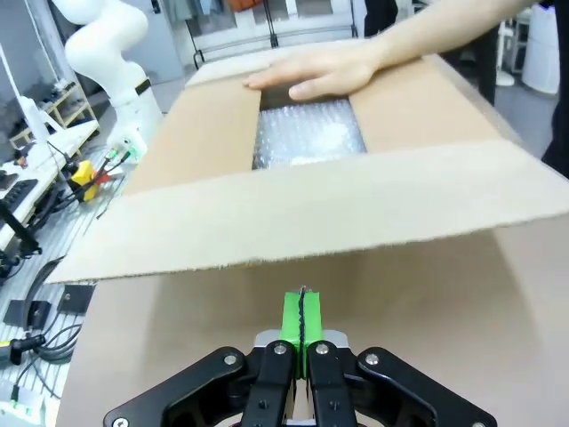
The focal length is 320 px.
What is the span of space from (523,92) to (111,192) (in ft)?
10.60

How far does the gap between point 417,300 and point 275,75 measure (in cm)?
30.6

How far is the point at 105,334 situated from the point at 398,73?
460 mm

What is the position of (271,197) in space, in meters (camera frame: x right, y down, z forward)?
(-0.009, -0.016, 0.205)

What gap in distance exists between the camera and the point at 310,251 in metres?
0.15

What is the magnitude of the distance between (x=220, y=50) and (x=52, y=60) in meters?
2.15

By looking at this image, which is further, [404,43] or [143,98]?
[143,98]

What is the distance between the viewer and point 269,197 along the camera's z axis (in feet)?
0.67

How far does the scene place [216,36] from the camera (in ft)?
11.80

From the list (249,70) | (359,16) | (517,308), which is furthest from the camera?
(359,16)

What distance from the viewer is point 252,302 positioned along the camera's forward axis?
0.966ft

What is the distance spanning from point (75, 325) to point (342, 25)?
4.16m

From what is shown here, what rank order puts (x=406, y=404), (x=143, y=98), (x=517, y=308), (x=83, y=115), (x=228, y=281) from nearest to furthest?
(x=406, y=404) → (x=517, y=308) → (x=228, y=281) → (x=143, y=98) → (x=83, y=115)

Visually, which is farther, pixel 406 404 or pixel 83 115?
pixel 83 115

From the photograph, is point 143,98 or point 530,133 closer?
point 143,98

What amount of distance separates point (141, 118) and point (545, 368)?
89.3cm

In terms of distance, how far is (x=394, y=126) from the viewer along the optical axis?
0.903 ft

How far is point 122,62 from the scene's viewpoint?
0.63 meters

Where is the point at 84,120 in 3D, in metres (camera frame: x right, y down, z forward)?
(-2.218, -1.114, 2.931)

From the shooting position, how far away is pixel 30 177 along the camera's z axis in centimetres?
81.4

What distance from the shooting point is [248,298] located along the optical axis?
11.69 inches

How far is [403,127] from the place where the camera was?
272 millimetres

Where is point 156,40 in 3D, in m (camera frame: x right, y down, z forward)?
(-1.540, -2.169, 3.208)
